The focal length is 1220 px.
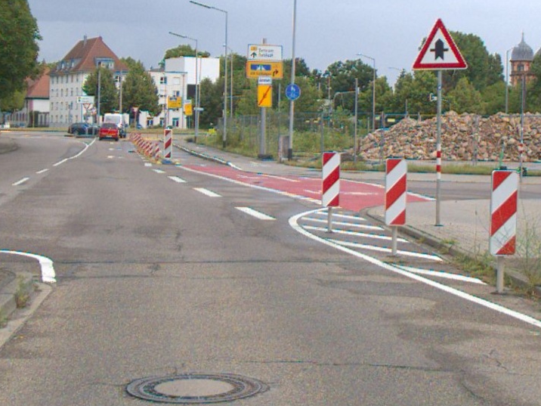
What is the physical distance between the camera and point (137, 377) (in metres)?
7.42

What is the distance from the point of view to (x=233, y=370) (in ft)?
24.9

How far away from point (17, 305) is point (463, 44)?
10.4 m

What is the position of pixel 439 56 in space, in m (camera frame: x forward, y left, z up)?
(18.20, -2.53, 2.09)

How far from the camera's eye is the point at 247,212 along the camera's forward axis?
21.2 m

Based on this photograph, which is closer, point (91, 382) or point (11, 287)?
point (91, 382)

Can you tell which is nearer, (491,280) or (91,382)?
(91,382)

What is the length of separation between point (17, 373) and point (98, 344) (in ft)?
3.15

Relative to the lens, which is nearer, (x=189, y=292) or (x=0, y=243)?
(x=189, y=292)

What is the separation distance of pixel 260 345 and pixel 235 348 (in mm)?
213

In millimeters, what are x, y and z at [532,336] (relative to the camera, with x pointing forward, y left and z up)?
(9156, -1940, -941)

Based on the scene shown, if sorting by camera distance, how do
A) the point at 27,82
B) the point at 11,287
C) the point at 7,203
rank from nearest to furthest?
the point at 11,287 → the point at 7,203 → the point at 27,82

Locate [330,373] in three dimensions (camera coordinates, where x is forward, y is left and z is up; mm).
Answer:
(7459, -362, -979)

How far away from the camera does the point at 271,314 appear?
32.4 feet

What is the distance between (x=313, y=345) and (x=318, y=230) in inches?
362

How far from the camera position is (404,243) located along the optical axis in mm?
16221

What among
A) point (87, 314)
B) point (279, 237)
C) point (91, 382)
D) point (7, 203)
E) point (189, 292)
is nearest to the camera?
point (91, 382)

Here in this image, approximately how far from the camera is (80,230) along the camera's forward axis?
55.9 ft

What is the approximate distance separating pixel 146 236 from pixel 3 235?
193cm

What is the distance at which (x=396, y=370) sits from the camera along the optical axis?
7.69 meters

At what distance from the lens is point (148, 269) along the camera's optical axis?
42.7 ft

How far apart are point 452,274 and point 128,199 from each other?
11775mm

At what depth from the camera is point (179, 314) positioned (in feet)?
32.4
